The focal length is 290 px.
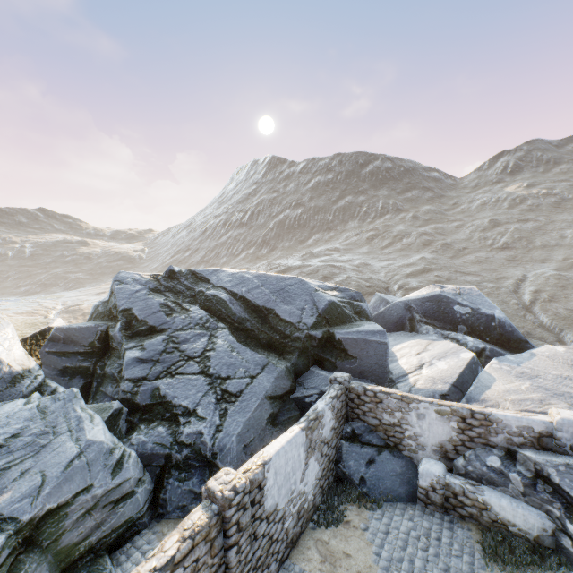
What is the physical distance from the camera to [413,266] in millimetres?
42562

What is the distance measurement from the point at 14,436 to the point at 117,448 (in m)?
2.68

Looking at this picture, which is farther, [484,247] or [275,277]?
[484,247]

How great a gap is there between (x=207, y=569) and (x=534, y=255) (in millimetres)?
54292

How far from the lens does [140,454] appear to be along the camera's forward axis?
29.7ft

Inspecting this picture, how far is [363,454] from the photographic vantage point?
9742mm

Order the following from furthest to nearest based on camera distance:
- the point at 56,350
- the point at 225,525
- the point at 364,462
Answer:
the point at 56,350
the point at 364,462
the point at 225,525

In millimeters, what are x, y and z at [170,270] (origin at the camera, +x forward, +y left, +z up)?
(15945, 6453, 872)

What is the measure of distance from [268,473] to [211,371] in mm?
5002

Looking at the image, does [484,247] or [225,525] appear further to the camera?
[484,247]

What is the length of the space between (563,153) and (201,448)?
374 feet

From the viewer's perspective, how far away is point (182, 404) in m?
9.77

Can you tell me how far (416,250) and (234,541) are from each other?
177 feet

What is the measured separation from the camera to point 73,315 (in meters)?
63.8

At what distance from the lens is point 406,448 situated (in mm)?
9672

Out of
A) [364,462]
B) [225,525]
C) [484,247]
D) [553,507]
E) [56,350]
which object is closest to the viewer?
[225,525]

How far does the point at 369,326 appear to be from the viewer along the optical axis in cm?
1428

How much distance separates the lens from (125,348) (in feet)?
38.9

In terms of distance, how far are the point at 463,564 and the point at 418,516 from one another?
56.8 inches

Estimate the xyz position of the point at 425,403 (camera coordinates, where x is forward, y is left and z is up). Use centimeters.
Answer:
(928, -451, -379)

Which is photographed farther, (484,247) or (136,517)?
(484,247)

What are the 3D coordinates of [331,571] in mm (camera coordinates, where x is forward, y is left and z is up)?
(7004, -1105, -6971)

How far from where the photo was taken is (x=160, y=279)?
15.9m
